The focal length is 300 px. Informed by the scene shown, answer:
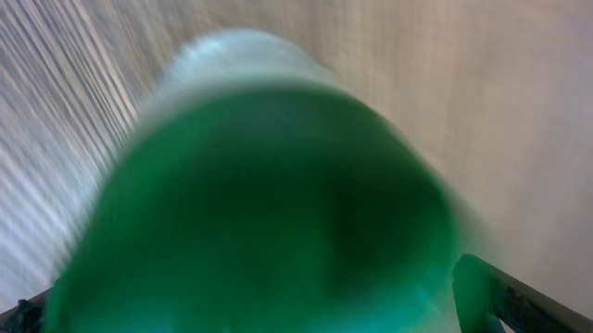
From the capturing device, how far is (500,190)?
0.501 feet

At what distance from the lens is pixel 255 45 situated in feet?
0.311

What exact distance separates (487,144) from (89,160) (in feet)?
0.530

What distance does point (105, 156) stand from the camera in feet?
0.341

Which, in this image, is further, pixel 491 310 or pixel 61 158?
pixel 61 158

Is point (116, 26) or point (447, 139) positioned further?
point (447, 139)

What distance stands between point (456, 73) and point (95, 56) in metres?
0.123

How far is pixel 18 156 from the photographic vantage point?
99mm

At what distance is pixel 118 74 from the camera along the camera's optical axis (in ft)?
0.300

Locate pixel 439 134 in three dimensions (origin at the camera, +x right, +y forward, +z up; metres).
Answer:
(0.060, 0.127, 0.014)

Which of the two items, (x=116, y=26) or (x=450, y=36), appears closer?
(x=116, y=26)

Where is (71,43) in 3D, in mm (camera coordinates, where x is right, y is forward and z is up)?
(-65, 85, 36)

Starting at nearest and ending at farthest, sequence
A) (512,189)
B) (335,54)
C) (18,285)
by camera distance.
(335,54), (18,285), (512,189)

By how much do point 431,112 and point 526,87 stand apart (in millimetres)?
43

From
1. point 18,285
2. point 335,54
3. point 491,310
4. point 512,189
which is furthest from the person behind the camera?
point 512,189

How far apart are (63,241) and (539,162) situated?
21.8cm

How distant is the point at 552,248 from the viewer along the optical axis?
192 mm

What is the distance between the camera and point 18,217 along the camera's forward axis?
110 mm

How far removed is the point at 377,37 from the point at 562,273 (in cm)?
22.9

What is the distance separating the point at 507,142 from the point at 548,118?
0.020 m

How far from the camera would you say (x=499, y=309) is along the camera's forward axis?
75 millimetres

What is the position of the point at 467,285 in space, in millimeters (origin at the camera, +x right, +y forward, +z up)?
(50, 88, -35)

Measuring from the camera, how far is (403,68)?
10.9cm
